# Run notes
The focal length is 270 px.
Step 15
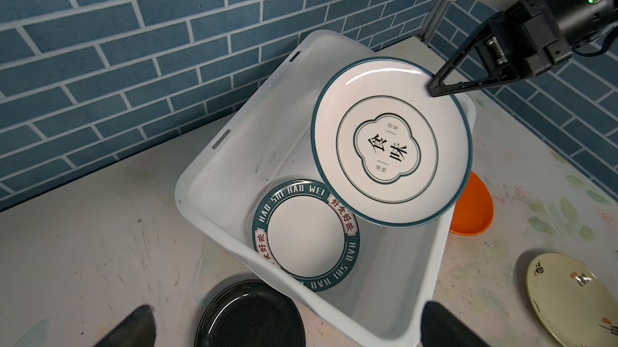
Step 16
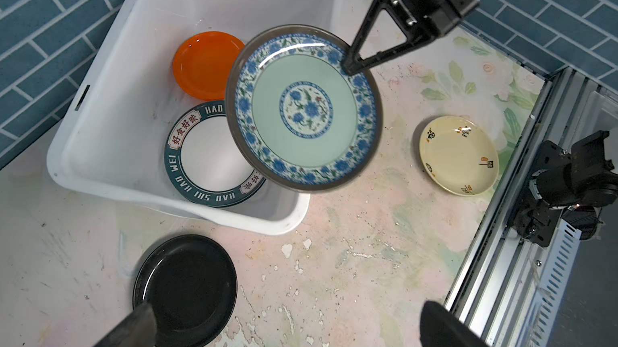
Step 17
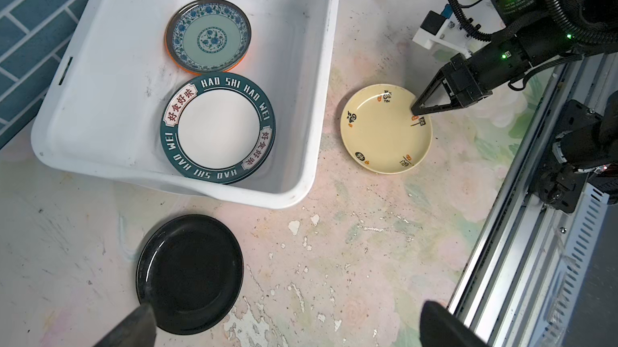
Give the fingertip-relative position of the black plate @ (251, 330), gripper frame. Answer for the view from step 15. 4.6cm left / 28.7cm down / 18.1cm forward
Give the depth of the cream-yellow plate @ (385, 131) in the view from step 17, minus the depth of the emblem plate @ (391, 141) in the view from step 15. 16.6cm
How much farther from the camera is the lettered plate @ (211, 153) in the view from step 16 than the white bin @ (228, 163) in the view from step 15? 7.4cm
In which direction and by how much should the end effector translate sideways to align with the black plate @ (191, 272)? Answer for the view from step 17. 13.4cm left
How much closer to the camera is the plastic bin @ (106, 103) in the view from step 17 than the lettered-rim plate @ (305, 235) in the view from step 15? 8.1cm
